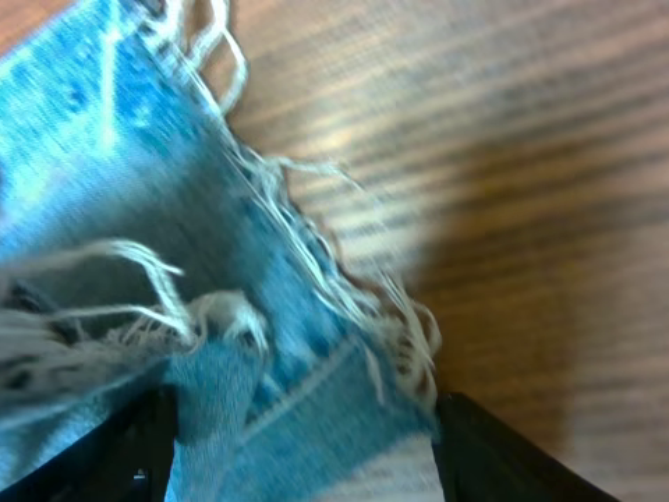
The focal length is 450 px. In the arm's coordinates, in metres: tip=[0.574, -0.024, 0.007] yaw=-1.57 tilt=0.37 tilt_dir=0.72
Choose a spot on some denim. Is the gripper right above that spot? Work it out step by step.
Denim: pixel (293, 412)
Where the gripper would land: (310, 398)
Error right in the picture ≈ -0.004 m
Error up in the picture ≈ -0.004 m
Picture right, in the arm's axes = (cos(yaw), sin(yaw)) = (cos(-1.57), sin(-1.57)) = (0.001, -1.000)
Picture up, in the arm's axes = (-sin(yaw), cos(yaw)) = (1.000, 0.001)
Move = error right × picture right + error up × picture up = -0.004 × (0.001, -1.000) + (-0.004) × (1.000, 0.001) = (-0.004, 0.004) m
New position = tip + move = (0.574, -0.024) + (-0.004, 0.004) = (0.570, -0.020) m
Distance to move = √((-0.004)² + 0.004²) = 0.006 m
Lined up (within 0.02 m)? 0.006 < 0.02, so yes
